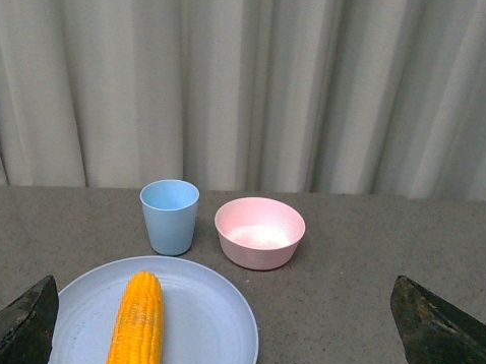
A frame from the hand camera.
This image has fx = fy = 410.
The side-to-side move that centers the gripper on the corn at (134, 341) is 5.3 centimetres to the left.
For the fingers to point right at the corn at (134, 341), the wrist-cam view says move down.
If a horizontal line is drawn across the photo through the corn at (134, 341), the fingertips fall above it.
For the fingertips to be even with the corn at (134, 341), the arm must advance 17.6 centimetres.
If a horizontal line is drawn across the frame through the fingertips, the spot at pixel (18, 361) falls below it.
